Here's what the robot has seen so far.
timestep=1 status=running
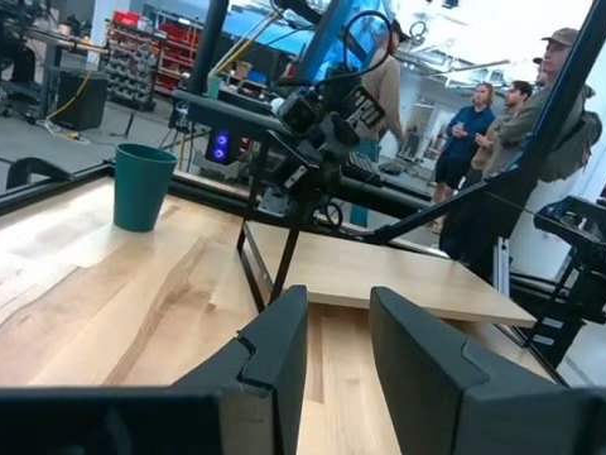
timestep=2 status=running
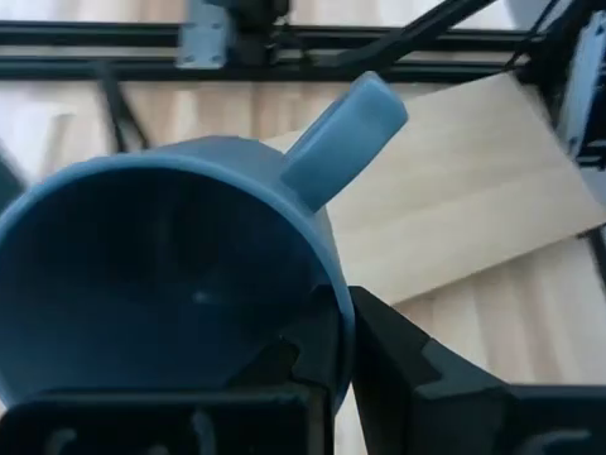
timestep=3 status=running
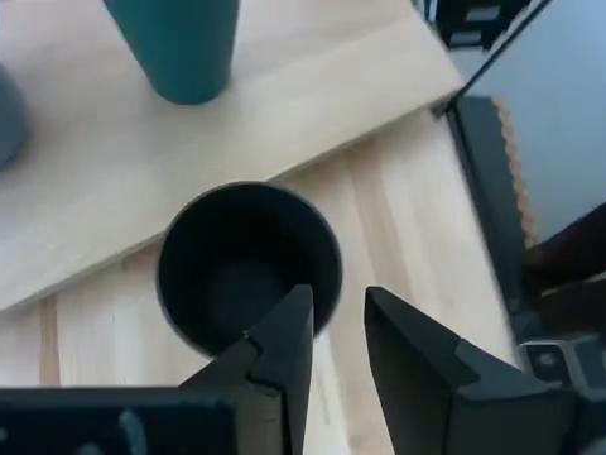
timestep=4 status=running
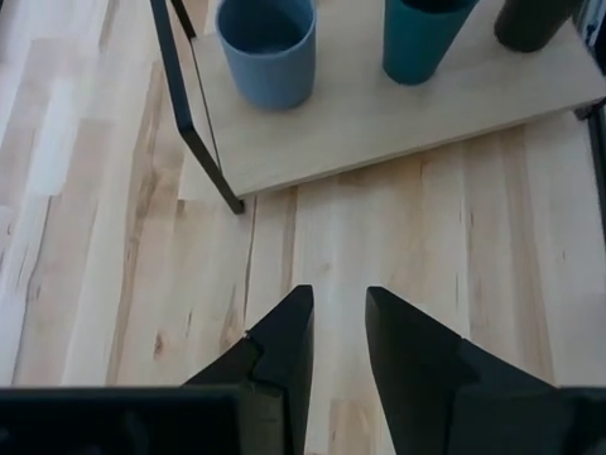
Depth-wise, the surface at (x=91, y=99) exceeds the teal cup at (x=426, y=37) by one hundred thirty-three millimetres.
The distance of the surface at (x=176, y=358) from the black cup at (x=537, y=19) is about four hundred eighty-two millimetres.
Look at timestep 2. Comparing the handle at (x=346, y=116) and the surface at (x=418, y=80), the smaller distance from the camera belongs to the handle at (x=346, y=116).
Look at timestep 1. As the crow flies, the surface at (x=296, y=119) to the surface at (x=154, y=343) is three hundred thirty-one millimetres.
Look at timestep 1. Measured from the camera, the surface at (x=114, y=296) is four hundred two millimetres away.
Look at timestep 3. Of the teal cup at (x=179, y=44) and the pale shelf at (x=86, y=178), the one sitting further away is the pale shelf.
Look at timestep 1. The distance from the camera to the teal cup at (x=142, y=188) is five hundred thirty-five millimetres.
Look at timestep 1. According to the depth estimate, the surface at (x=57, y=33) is three thousand three hundred millimetres from the camera.
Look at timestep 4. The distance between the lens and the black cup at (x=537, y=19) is three hundred ninety-four millimetres.
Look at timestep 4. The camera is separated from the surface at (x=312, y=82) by four hundred six millimetres.
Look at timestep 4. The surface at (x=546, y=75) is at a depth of four hundred twenty millimetres.
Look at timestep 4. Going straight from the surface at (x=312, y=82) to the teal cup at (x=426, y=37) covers one hundred thirteen millimetres.
